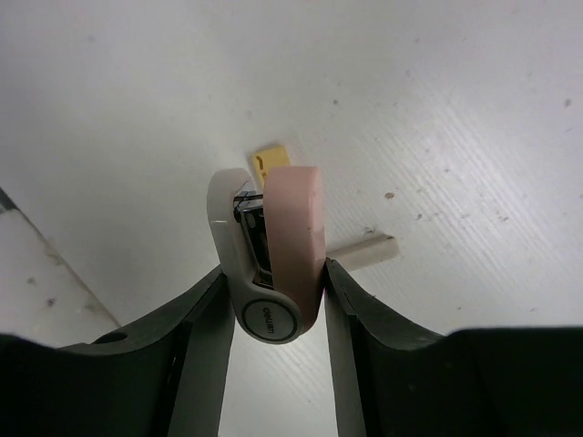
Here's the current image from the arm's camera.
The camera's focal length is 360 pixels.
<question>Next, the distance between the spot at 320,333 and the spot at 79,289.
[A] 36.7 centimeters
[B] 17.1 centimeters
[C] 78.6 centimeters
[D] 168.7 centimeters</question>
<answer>[B] 17.1 centimeters</answer>
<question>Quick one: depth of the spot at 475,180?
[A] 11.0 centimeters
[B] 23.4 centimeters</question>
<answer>[B] 23.4 centimeters</answer>
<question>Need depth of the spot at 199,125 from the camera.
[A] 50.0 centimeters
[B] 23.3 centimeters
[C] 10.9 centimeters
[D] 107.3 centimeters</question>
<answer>[B] 23.3 centimeters</answer>
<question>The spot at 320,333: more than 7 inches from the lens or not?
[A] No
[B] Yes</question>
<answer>[B] Yes</answer>
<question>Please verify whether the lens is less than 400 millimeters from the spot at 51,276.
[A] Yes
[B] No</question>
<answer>[A] Yes</answer>
